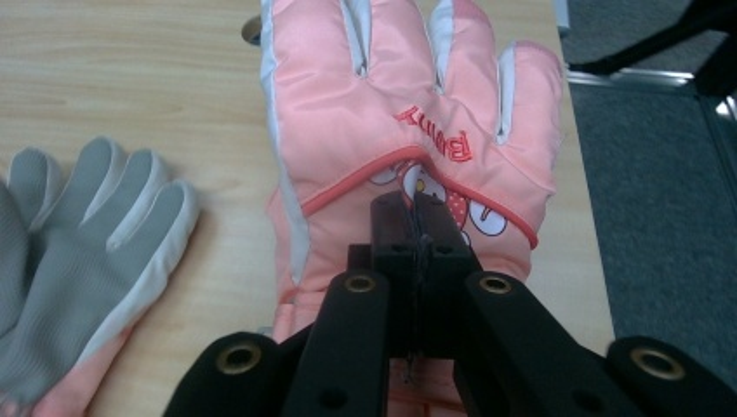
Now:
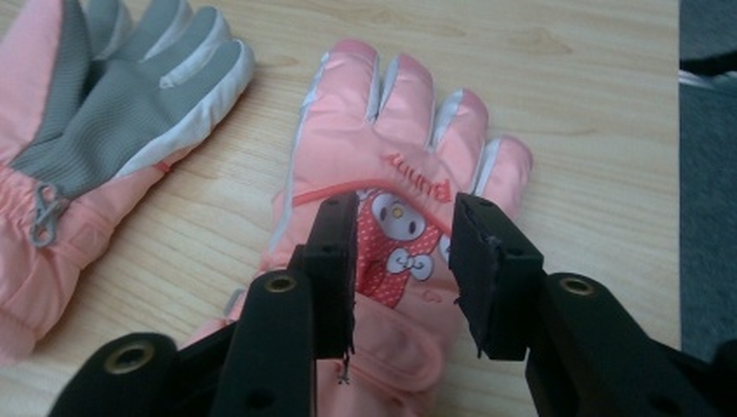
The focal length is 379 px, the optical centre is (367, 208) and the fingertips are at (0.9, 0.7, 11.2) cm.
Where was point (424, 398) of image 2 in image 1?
out of view
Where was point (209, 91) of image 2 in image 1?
[160, 243]
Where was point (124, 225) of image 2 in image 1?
[94, 404]
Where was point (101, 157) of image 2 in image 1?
[59, 347]
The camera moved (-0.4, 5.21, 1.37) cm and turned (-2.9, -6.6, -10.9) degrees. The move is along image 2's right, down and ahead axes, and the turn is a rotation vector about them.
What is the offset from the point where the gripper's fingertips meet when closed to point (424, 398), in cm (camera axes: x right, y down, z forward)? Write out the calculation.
In image 1: out of view, so can't triangulate
Estimated depth ≈ 13.8 cm
Right of the camera = (x - centre x) · depth / focal length = (424 - 367) · 13.8 / 379 = 2.1 cm
Down from the camera = (y - centre y) · depth / focal length = (398 - 208) · 13.8 / 379 = 6.9 cm
From the fingertips = (right, down, depth) - fingertips = (2.1, 6.9, 13.8) - (0.9, 0.7, 11.2) = (1.2, 6.2, 2.6) cm
Would the fingertips close on that exact spot? no
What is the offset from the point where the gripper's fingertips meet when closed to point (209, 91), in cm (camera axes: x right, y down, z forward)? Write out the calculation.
In image 1: (160, 243)
Lens distortion: small
With the camera's turn undone = (160, 243) rotated by (2.9, 6.6, 10.9) degrees = (213, 189)
Parallax in y = 189 - 91 = 98 px
Pixels from centre = 189 - 208 = -19 px
Depth = (focal length · move down - pixels from centre · move ahead) / parallax = (379 · 5.21 - (-19) · 1.37) / 98 = (1974.59 - (-26.03)) / 98 = 2000.62 / 98 = 20.4 cm
Right of the camera = (x - centre x) · depth / focal length = (209 - 367) · 20.4 / 379 = -8.5 cm
Down from the camera = (y - centre y) · depth / focal length = (91 - 208) · 20.4 / 379 = -6.3 cm
From the fingertips = (right, down, depth) - fingertips = (-8.5, -6.3, 20.4) - (0.9, 0.7, 11.2) = (-9.4, -7.0, 9.2) cm
Would the fingertips close on that exact spot? no
